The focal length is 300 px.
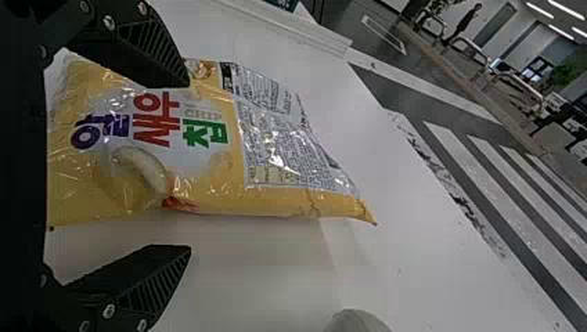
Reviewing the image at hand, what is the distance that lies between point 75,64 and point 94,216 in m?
0.12

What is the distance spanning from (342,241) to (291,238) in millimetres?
58

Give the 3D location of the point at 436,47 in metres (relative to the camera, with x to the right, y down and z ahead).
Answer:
(3.535, -2.992, 7.628)

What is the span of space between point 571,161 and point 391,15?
5.40m

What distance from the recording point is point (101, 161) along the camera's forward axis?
16.9 cm

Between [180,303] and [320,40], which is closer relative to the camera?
[180,303]

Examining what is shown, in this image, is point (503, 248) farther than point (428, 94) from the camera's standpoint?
No

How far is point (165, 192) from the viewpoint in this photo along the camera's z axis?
6.91 inches

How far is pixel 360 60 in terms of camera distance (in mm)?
3751

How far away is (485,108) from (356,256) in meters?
6.76

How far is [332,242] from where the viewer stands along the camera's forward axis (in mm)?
280

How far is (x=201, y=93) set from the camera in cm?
22.3

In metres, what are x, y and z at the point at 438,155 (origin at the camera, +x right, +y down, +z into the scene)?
(1.302, -0.085, 2.791)

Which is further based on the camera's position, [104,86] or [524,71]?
[524,71]

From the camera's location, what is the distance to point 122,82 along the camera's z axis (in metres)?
0.20

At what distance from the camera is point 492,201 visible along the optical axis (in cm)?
267.4

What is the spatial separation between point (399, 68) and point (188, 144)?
4.80 m

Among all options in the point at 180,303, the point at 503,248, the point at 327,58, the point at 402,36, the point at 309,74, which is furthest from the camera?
the point at 402,36

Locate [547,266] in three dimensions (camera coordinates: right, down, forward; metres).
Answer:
(1.931, 0.789, 2.309)

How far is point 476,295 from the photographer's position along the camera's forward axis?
33.3 cm

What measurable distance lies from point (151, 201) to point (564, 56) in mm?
14267

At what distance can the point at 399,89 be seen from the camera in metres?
3.68

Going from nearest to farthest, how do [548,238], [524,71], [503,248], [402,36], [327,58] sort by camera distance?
[327,58], [503,248], [548,238], [402,36], [524,71]
